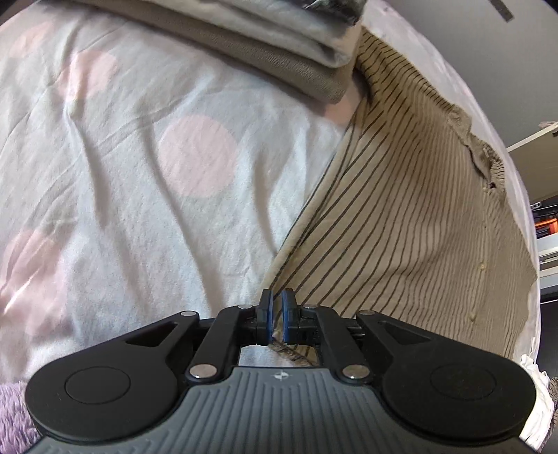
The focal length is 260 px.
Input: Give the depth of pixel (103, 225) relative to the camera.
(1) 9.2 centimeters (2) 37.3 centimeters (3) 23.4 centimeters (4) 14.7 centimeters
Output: (4)
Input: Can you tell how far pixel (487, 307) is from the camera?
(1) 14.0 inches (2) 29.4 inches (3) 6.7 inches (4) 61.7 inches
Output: (1)
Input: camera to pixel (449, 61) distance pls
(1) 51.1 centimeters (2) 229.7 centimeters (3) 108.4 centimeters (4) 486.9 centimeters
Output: (3)
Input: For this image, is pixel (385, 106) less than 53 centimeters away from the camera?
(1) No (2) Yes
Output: (2)
